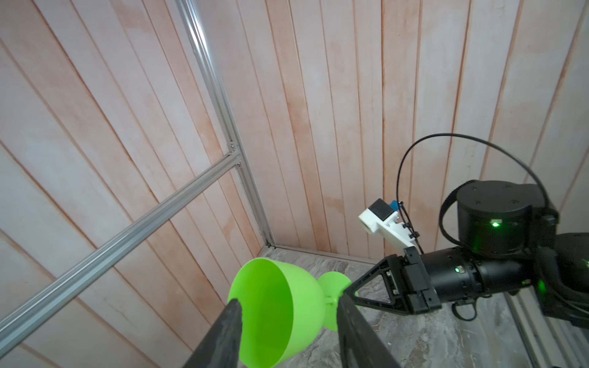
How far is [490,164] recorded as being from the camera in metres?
0.46

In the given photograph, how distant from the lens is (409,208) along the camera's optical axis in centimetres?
57.6

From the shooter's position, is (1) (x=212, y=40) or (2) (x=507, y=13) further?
(1) (x=212, y=40)

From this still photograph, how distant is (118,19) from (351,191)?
650 mm

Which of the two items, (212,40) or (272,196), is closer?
(212,40)

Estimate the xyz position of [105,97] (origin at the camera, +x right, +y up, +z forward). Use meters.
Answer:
(-0.354, 0.164, 0.398)

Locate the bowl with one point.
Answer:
(274, 312)

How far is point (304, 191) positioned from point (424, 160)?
1.113 feet

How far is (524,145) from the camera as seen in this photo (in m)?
0.42

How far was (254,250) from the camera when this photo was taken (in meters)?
0.80

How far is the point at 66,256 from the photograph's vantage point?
35.9 cm

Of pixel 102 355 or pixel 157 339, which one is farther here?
pixel 157 339

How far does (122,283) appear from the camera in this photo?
0.43 m

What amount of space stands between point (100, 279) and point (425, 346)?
0.69 meters

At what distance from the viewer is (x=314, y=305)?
19.9 centimetres

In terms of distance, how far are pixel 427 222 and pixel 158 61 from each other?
78.4cm

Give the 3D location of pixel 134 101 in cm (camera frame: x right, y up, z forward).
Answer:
(-32.9, 17.3, 43.8)

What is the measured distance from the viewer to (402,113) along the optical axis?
0.47m
